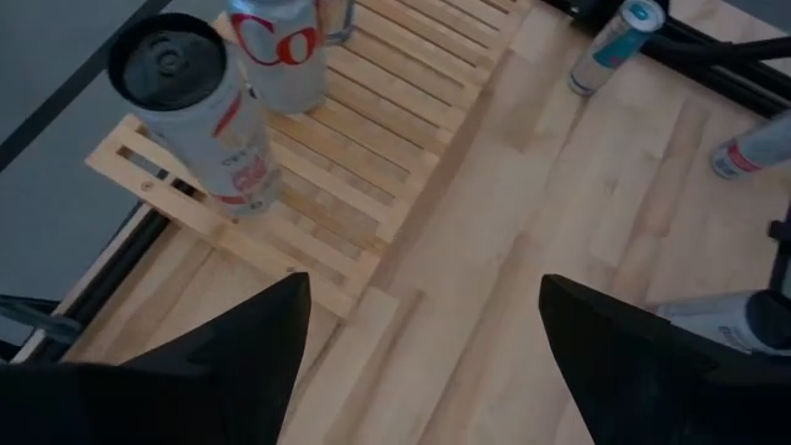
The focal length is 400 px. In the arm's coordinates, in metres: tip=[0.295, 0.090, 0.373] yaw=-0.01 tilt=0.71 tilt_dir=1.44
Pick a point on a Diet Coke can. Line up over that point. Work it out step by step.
Diet Coke can: pixel (278, 29)
Going straight down, the gripper lands at: (374, 357)
Gap right in the image ≈ -0.079 m
Gap up in the image ≈ 0.189 m
Image right, in the arm's axes = (cos(yaw), sin(yaw)) = (cos(-0.01), sin(-0.01)) = (1.000, -0.010)
Image up, in the arm's axes = (-sin(yaw), cos(yaw)) = (0.010, 1.000)
Move = gap right * image right + gap up * image up = -0.079 * (1.000, -0.010) + 0.189 * (0.010, 1.000) = (-0.077, 0.190) m
Target = tip + move = (0.295, 0.090) + (-0.077, 0.190) = (0.218, 0.280) m
Length of the move = sqrt((-0.077)^2 + 0.190^2) = 0.205 m
Lined up to begin with (within 0.02 m)? 0.205 >= 0.02, so no
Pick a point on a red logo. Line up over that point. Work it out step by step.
Red logo: pixel (284, 56)
Going straight down, the gripper lands at: (374, 357)
Gap right in the image ≈ -0.079 m
Gap up in the image ≈ 0.190 m
Image right, in the arm's axes = (cos(yaw), sin(yaw)) = (cos(-0.01), sin(-0.01)) = (1.000, -0.010)
Image up, in the arm's axes = (-sin(yaw), cos(yaw)) = (0.010, 1.000)
Move = gap right * image right + gap up * image up = -0.079 * (1.000, -0.010) + 0.190 * (0.010, 1.000) = (-0.077, 0.191) m
Target = tip + move = (0.295, 0.090) + (-0.077, 0.191) = (0.218, 0.281) m
Length of the move = sqrt((-0.077)^2 + 0.191^2) = 0.206 m
Lined up to begin with (within 0.02 m)? 0.206 >= 0.02, so no
